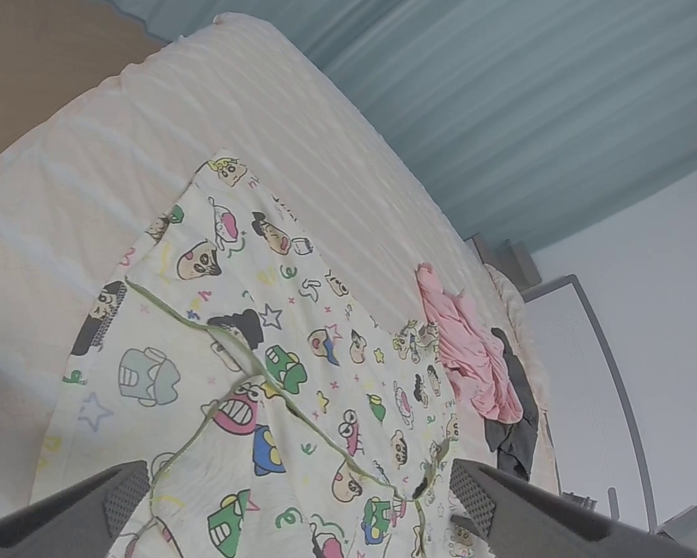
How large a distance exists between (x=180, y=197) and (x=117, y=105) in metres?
0.137

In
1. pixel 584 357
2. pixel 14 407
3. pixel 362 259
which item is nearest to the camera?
pixel 14 407

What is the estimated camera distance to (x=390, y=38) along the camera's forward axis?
113.9 cm

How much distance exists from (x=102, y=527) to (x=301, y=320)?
0.951ft

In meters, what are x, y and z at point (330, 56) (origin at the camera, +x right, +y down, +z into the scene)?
(-0.047, -0.915, 1.194)

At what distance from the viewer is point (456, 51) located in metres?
1.176

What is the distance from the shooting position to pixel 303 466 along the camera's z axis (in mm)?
252

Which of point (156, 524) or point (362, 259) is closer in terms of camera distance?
point (156, 524)

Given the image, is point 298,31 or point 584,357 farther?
point 584,357

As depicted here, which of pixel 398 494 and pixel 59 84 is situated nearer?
pixel 398 494

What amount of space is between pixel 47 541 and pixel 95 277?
205 mm

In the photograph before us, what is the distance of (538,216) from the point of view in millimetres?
1847

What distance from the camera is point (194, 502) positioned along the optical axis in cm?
16.7

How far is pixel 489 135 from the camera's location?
1464 millimetres

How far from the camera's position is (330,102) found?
85.1 centimetres

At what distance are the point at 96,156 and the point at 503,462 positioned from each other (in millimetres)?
903

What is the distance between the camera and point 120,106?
0.896ft

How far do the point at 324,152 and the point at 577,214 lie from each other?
1.922 m

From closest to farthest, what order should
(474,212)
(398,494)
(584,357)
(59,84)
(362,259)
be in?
1. (398,494)
2. (362,259)
3. (59,84)
4. (584,357)
5. (474,212)

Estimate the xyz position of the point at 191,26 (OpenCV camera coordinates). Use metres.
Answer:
(-0.611, -1.086, 1.061)

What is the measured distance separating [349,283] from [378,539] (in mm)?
324

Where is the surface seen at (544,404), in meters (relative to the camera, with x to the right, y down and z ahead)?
(0.996, 0.595, 1.426)

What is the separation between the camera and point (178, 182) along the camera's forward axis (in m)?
0.291
